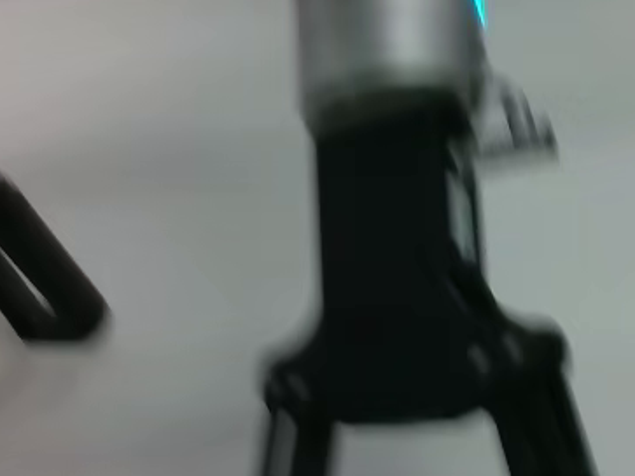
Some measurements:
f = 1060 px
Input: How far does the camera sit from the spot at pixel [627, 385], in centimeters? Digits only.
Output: 43.2
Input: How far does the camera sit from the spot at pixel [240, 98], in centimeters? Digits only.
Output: 64.5
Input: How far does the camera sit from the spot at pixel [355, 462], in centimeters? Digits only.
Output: 42.4
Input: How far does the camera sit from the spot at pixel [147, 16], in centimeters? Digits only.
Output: 74.5
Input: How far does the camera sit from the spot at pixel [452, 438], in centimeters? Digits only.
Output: 42.6
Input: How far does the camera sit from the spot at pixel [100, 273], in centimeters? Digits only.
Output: 54.0
